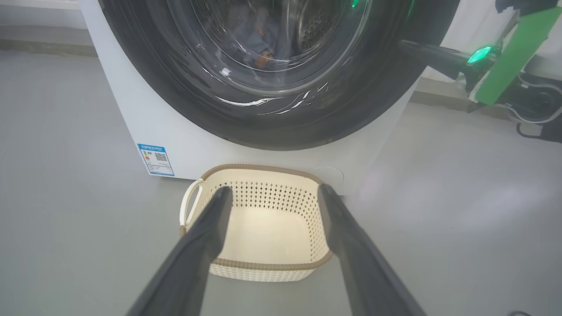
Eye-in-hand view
The estimated distance from the basket located at <258, 223> to the glossy black washing machine door located at <377, 96> is 39.7 centimeters.
Measured from the camera, the basket located at <258, 223> is 54.3 centimeters away.
Of the two, the white washing machine located at <141, 118> and the glossy black washing machine door located at <377, 96>, the farther is the white washing machine.
Pixel <89, 255> appears at a camera distance of 44.3 centimeters.
Of the small blue label located at <156, 159> and pixel <385, 121>, the camera is farther from the small blue label located at <156, 159>.
The depth gap between pixel <215, 26> and the farther pixel <311, 229> is 11.2 centimeters.
